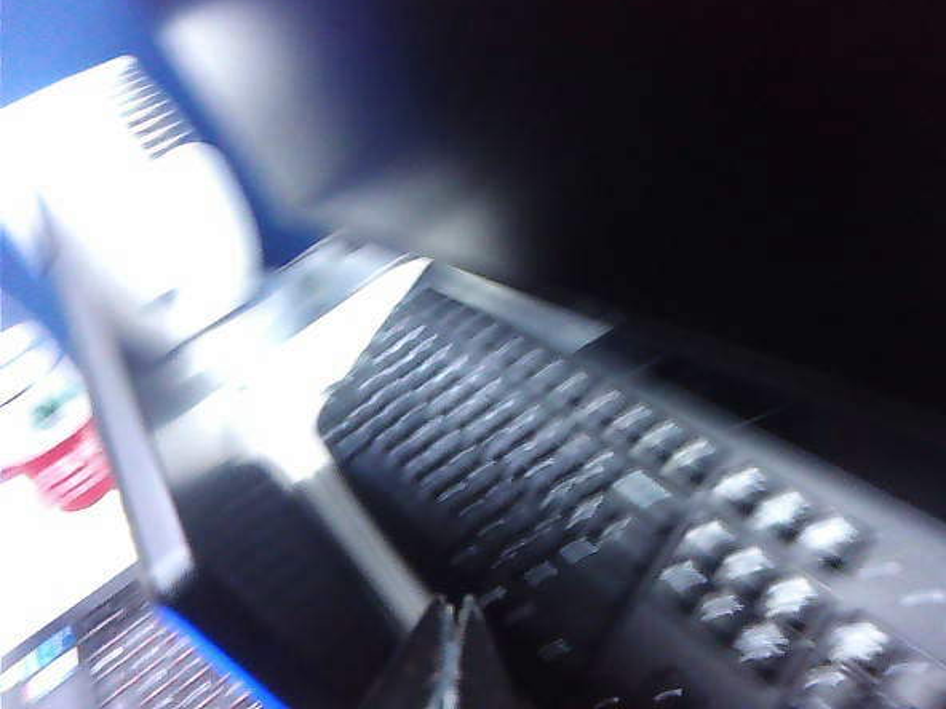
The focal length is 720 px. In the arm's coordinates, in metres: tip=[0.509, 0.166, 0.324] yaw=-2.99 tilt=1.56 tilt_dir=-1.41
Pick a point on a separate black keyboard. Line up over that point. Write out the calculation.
Separate black keyboard: pixel (638, 486)
Going straight down, the gripper lands: below the picture
Offset right in the picture ≈ 0.012 m
Offset up in the picture ≈ 0.174 m
Picture right, in the arm's axes = (cos(yaw), sin(yaw)) = (cos(-2.99), sin(-2.99)) = (-0.989, -0.151)
Picture up, in the arm's axes = (-sin(yaw), cos(yaw)) = (0.151, -0.989)
Move = offset right · picture right + offset up · picture up = 0.012 · (-0.989, -0.151) + 0.174 · (0.151, -0.989) = (0.014, -0.174) m
Goal = tip + move = (0.509, 0.166) + (0.014, -0.174) = (0.523, -0.008) m
Length of the move = √(0.014² + (-0.174)²) = 0.175 m
Already lined up (within 0.02 m)? 0.175 ≥ 0.02, so no
